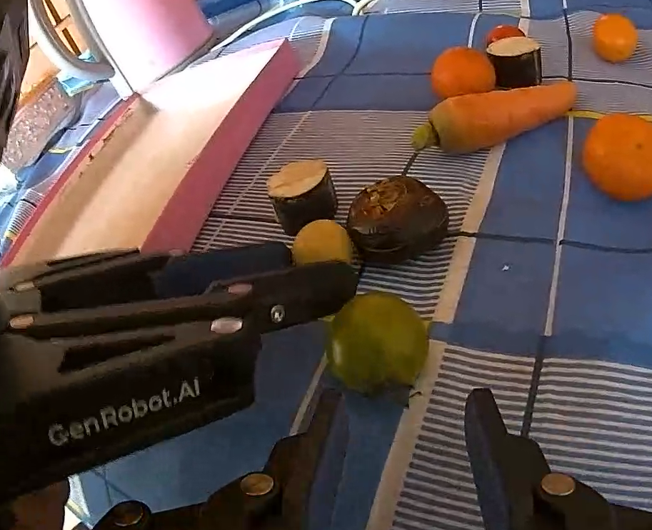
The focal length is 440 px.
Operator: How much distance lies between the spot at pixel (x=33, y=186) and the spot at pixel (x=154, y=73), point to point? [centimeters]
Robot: 20.8
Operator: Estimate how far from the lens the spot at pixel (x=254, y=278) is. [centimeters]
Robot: 12.9
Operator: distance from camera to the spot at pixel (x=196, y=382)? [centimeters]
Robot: 8.5
